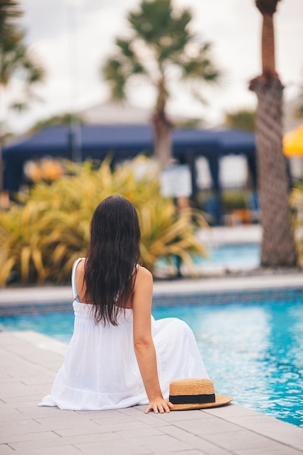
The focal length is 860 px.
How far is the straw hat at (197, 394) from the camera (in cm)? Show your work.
Endpoints: (169, 401), (231, 397)
Real size ≈ 32.7 cm
Size in pixels = √((231 − 169)² + (401 − 397)²) = 62 px
Distance = focal length × real size ÷ size in pixels = 860 × 32.7 ÷ 62 = 453.6 cm
